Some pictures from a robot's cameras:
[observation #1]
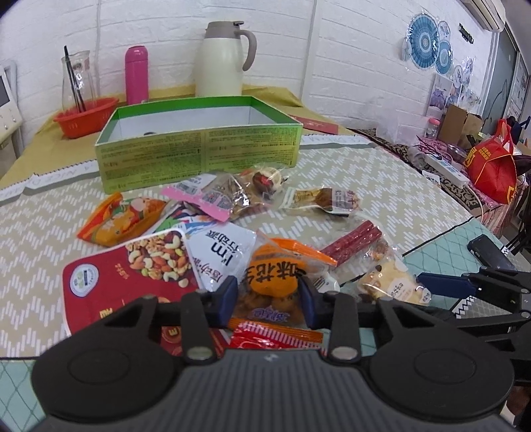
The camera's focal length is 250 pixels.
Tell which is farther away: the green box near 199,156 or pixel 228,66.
pixel 228,66

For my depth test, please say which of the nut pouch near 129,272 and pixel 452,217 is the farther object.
pixel 452,217

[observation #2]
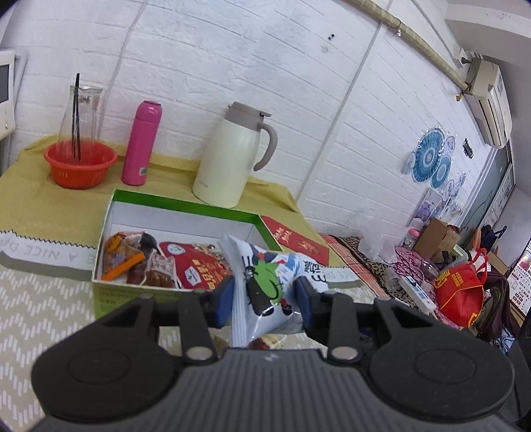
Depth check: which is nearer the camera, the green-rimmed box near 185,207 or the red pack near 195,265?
the red pack

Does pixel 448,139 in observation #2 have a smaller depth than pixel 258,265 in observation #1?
no

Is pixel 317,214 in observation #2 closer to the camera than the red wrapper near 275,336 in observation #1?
no

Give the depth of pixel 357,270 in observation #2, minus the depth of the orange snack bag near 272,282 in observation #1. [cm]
65.5 cm

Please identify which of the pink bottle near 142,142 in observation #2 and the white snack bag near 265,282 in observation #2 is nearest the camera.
the white snack bag

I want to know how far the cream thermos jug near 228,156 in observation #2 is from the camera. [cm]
about 56.7 cm

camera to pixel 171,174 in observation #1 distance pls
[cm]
about 29.3 cm

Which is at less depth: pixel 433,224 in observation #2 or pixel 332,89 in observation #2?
pixel 332,89 in observation #2

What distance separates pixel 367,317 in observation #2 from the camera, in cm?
about 9.1 cm

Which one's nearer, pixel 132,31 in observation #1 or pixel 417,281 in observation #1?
pixel 417,281 in observation #1

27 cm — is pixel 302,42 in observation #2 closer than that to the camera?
no

